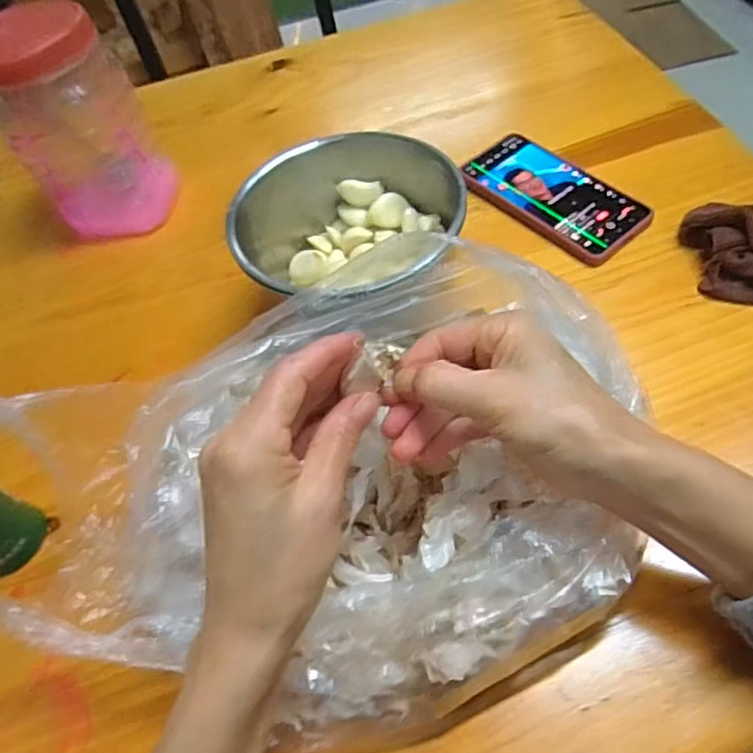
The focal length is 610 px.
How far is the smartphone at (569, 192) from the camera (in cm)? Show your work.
Edge pixels: (476, 156), (628, 241)
Real size parallel to the image plane ≈ 14.7 cm
Size in pixels = √((628 − 476)² + (241 − 156)²) = 174 px
Depth = focal length × real size / size in pixels = 610 × 14.7 / 174 = 51.5 cm
